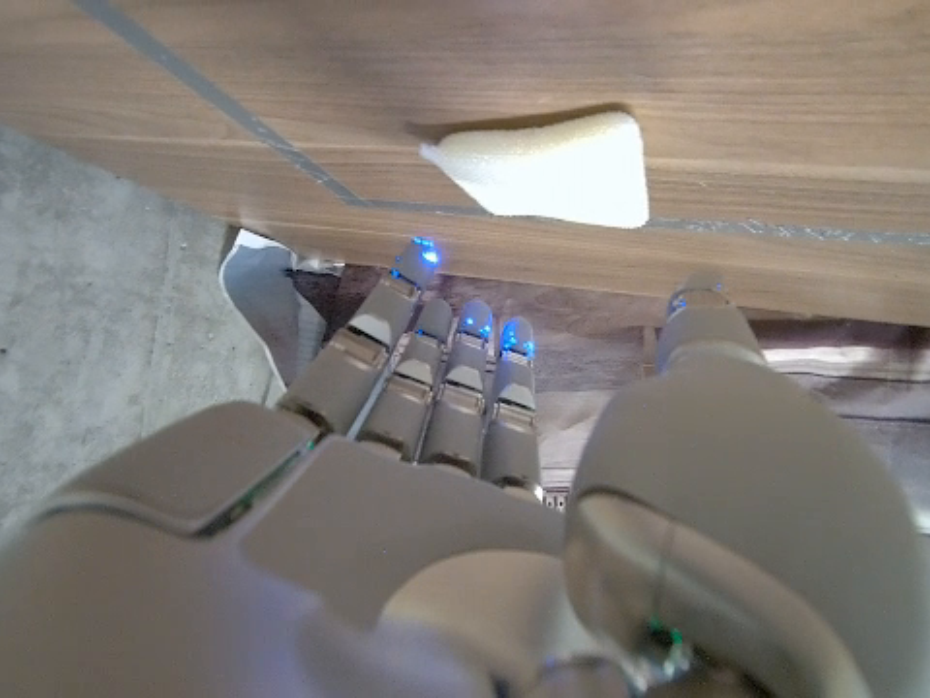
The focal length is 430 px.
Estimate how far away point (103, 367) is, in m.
0.404
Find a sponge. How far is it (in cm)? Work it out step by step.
Pixel: (560, 171)
Endpoints: (461, 186), (644, 167)
Size in the image = √((644 − 461)² + (186 − 167)²) = 184 px
Physical size ≈ 9.4 cm
Depth = focal length × physical size ÷ size in the image = 430 × 9.4 ÷ 184 = 22.0 cm
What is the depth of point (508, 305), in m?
0.565
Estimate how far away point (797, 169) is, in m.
0.204
